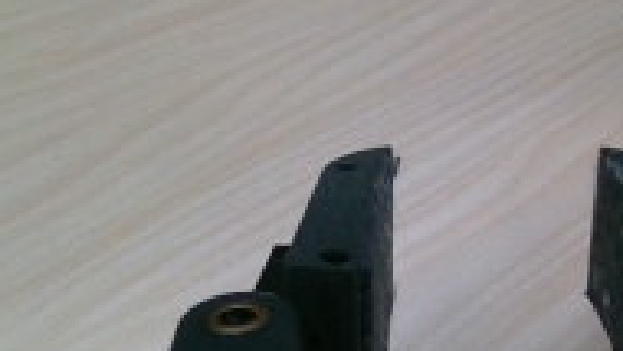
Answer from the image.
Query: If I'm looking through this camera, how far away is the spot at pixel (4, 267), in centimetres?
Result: About 24.9 cm.
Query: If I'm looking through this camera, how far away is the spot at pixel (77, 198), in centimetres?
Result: About 26.8 cm.
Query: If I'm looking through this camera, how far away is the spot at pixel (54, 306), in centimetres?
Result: About 23.8 cm.
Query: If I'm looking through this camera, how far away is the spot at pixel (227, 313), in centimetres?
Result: About 7.9 cm.
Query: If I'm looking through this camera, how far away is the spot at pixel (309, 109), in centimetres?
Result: About 29.9 cm.
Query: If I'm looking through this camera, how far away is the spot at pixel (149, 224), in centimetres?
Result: About 26.0 cm.
